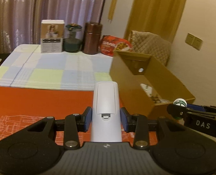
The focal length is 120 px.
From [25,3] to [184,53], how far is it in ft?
6.059

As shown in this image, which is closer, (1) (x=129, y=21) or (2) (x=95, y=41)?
(2) (x=95, y=41)

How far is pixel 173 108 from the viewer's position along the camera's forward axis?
17.9cm

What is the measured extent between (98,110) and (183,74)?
99.1cm

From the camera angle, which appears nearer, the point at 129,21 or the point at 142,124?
the point at 142,124

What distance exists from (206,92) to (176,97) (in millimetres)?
503

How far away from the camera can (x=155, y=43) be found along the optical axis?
85.4 cm

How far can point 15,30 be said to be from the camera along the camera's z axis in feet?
3.673

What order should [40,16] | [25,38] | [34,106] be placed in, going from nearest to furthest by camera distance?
[34,106] < [40,16] < [25,38]

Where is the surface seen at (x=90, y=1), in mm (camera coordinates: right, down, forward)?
(-225, -1075, 1222)

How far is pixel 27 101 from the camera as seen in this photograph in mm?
346

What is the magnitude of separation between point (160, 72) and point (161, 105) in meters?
0.292

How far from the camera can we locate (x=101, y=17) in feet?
4.431

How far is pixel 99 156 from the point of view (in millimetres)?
53

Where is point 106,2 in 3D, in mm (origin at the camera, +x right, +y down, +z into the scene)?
(-21, -1014, 1184)

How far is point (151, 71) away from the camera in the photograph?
58.9 cm

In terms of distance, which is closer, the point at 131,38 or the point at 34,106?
the point at 34,106

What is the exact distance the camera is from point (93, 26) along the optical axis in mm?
621

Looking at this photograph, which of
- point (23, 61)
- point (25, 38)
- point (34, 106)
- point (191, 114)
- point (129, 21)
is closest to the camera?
point (191, 114)

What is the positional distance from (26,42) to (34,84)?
1.349 meters

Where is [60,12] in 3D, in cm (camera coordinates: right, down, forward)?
(-59.9, -93.6, 120.1)

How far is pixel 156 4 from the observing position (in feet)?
2.261

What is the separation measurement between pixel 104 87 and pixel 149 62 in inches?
19.64
